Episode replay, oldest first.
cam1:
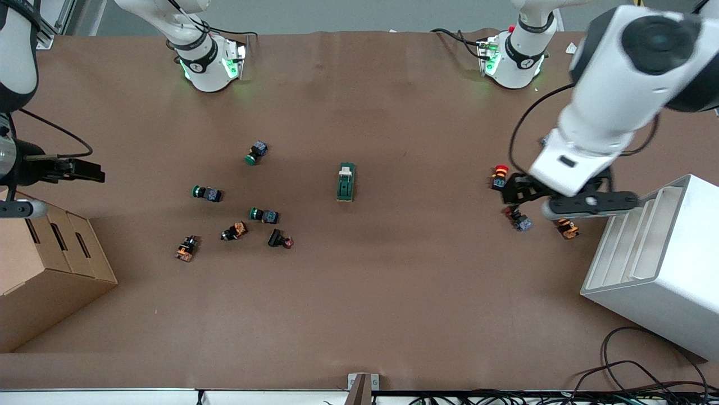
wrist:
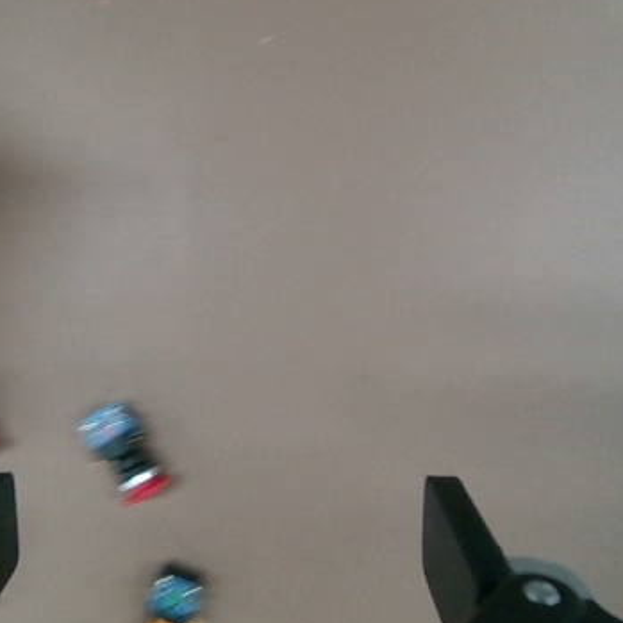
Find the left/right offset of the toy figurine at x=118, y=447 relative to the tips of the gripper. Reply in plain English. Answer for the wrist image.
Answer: Approximately 0.104 m to the left.
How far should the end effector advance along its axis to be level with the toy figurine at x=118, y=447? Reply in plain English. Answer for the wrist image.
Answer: That'd be 0.371 m.
